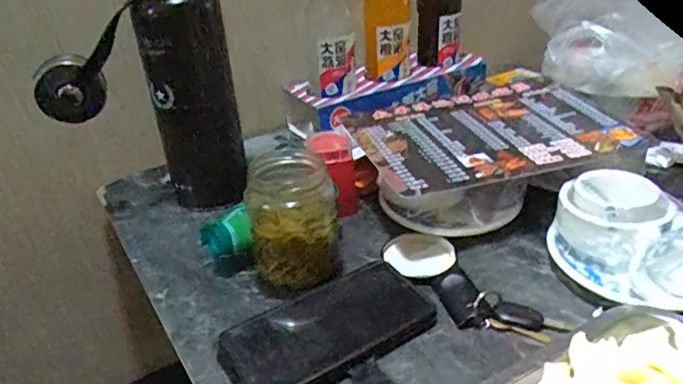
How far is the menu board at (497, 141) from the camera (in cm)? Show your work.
Edges: (390, 191), (644, 133)
Actual size ~ 27.8 cm
Size in pixels = sqrt((644 - 390)**2 + (191 - 133)**2) = 261 px
Focal length ~ 560 px
Distance = focal length * actual size / size in pixels = 560 * 27.8 / 261 = 59.6 cm
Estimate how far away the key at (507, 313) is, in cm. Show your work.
Edges: (432, 278), (546, 343)
Actual size ~ 10.6 cm
Size in pixels = sqrt((546 - 432)**2 + (343 - 278)**2) = 131 px
Distance = focal length * actual size / size in pixels = 560 * 10.6 / 131 = 45.3 cm
